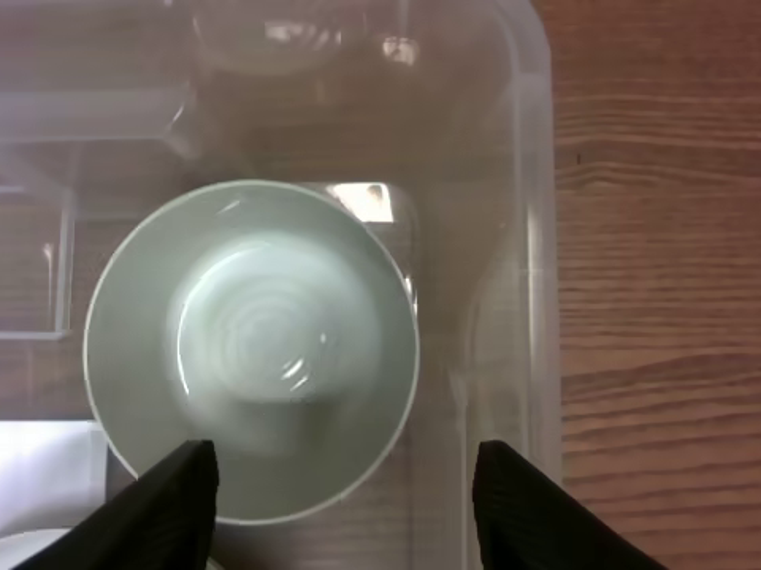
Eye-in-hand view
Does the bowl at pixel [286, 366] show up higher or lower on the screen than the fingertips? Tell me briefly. The bowl at pixel [286, 366] is higher in the frame.
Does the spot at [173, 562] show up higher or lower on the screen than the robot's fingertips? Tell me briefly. In the picture, the spot at [173, 562] appears lower than the robot's fingertips.
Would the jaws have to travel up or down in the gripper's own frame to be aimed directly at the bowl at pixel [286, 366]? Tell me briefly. The gripper should go down.
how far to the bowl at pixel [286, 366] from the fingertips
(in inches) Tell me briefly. Estimated at 5.5 in.
